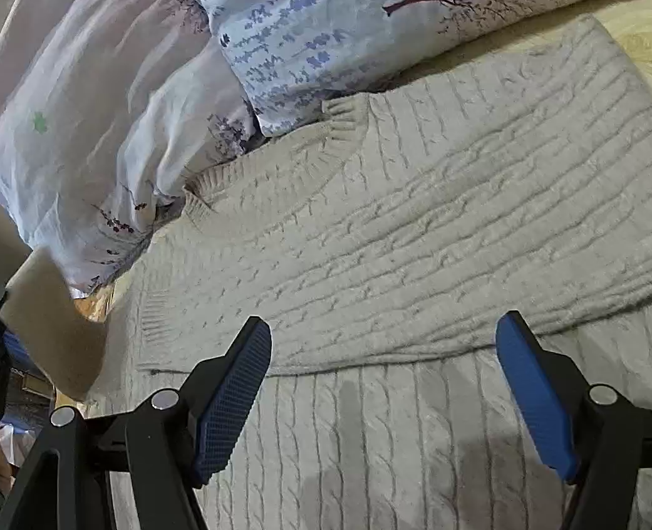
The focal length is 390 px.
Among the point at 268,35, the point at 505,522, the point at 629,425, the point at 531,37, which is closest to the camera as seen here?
the point at 629,425

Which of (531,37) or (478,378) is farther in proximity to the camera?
(531,37)

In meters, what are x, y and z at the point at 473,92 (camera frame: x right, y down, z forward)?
(0.083, -0.098, 0.192)

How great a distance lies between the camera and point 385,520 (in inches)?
5.39

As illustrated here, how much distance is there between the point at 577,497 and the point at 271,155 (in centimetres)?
30.8

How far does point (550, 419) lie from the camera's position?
7.1 centimetres

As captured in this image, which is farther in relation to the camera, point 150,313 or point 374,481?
point 150,313

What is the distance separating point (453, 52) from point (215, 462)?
26.5 cm

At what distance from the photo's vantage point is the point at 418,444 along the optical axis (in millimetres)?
144

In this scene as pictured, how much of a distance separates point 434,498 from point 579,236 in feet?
0.391

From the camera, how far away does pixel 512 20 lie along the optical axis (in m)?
0.190

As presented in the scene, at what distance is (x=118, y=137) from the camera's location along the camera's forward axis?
34.0 cm

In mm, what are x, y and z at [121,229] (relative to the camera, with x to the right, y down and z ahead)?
(-250, -35, 422)

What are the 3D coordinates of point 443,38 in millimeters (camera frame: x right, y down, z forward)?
(71, -143, 206)

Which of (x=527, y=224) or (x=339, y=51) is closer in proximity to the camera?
(x=527, y=224)

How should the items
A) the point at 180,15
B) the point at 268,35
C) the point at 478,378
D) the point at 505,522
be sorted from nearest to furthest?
the point at 505,522
the point at 478,378
the point at 268,35
the point at 180,15

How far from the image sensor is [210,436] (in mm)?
74

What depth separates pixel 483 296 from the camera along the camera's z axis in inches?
5.87

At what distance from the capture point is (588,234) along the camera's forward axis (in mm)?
122

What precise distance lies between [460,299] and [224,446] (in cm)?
11.5

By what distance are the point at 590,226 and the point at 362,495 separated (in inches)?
5.82

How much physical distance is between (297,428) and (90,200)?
36.3 centimetres

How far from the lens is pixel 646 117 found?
0.347 feet
